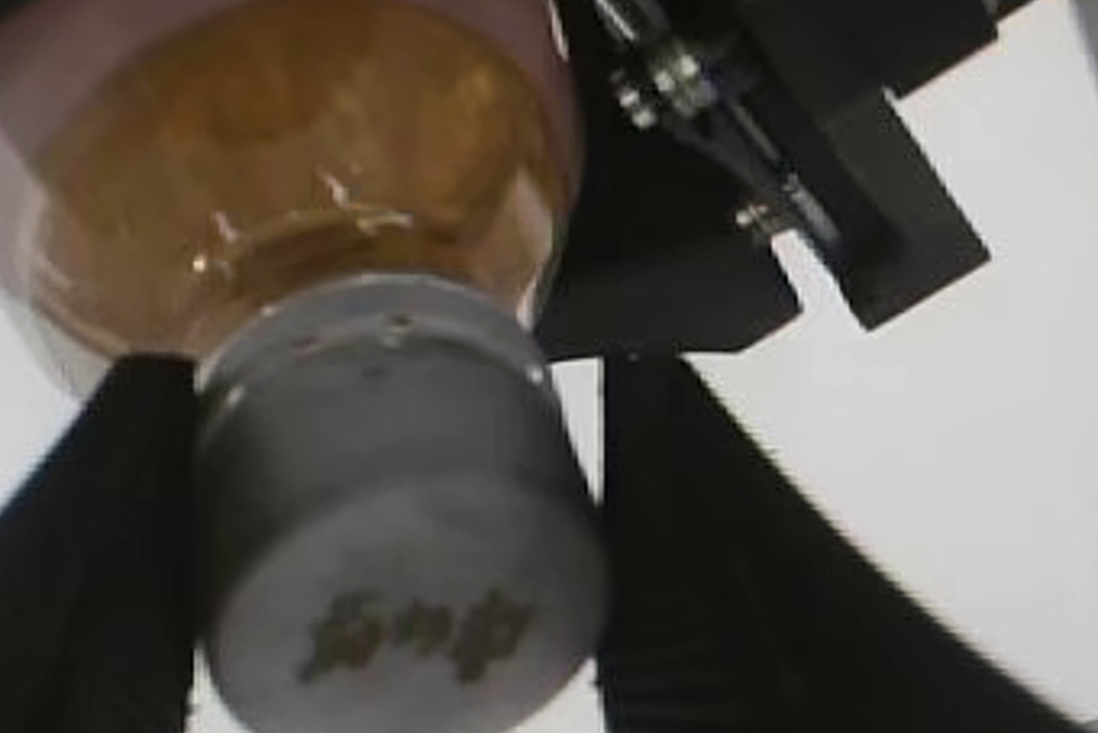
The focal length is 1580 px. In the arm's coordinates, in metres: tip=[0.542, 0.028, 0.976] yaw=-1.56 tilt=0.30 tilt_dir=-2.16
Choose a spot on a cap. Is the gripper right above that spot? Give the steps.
Cap: pixel (402, 547)
Going straight down, the gripper lands at: (405, 483)
Error right in the image ≈ -0.005 m
Error up in the image ≈ 0.009 m (measured in the arm's xy plane; from this camera angle, the point appears below the landing spot)
Image right, in the arm's axes = (cos(yaw), sin(yaw)) = (cos(-1.56), sin(-1.56)) = (0.011, -1.000)
Image up, in the arm's axes = (-sin(yaw), cos(yaw)) = (1.000, 0.011)
Move = error right × image right + error up × image up = -0.005 × (0.011, -1.000) + 0.009 × (1.000, 0.011) = (0.009, 0.005) m
New position = tip + move = (0.542, 0.028) + (0.009, 0.005) = (0.551, 0.033) m
Length of the move = √(0.009² + 0.005²) = 0.010 m
Lined up (within 0.02 m)? 0.010 < 0.02, so yes
